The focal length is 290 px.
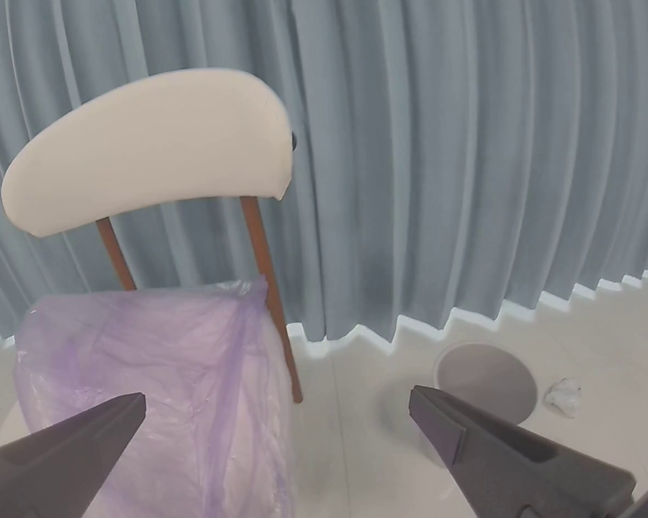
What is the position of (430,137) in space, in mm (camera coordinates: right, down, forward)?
(284, -312, 702)

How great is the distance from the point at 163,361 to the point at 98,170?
29.7 centimetres

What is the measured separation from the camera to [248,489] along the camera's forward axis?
0.20 metres

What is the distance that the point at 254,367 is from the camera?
316 mm

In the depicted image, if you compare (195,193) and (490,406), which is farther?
(490,406)

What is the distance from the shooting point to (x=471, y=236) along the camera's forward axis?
34.78 inches

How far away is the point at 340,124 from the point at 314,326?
22.65 inches

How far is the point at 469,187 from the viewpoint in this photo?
0.71 m

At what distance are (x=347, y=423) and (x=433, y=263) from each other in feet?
1.70

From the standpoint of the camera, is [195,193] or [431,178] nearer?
[195,193]

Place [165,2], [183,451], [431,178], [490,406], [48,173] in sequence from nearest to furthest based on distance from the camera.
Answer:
[183,451]
[48,173]
[165,2]
[490,406]
[431,178]

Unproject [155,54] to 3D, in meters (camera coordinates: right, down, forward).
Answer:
(-0.371, -0.483, 0.493)

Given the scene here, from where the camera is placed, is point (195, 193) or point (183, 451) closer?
point (183, 451)

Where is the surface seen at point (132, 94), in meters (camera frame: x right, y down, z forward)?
(-0.267, -0.241, 0.314)

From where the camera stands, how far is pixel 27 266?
25.96 inches

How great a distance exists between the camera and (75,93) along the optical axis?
0.46 meters

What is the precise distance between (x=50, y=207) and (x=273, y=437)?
0.47m

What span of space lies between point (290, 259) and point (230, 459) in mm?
630

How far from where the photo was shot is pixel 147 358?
0.940 ft

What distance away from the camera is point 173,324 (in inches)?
14.53

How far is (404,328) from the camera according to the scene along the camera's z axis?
1.00 m

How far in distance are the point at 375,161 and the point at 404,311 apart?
54.5 centimetres

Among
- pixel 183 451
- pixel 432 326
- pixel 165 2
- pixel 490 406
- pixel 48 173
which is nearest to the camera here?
pixel 183 451
